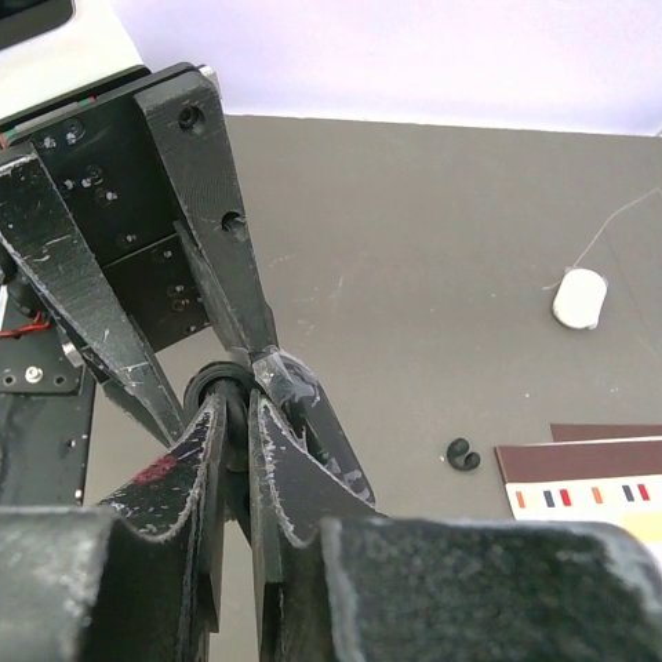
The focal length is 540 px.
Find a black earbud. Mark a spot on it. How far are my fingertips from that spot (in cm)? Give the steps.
Where the fingertips would meet: at (240, 409), depth ≈ 14.9 cm
Black earbud: at (464, 461), depth ≈ 44.1 cm
Ahead = object depth − fingertip depth = 44.1 − 14.9 = 29.2 cm
Right of the fingertips ≈ 17.6 cm
Down from the fingertips ≈ 8.3 cm
Straight-line distance = √(ahead² + right² + down²) = √(29.2² + 17.6² + 8.3²) = 35.1 cm
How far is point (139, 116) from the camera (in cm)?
15.4
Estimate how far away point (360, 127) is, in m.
0.630
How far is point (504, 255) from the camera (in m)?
0.555
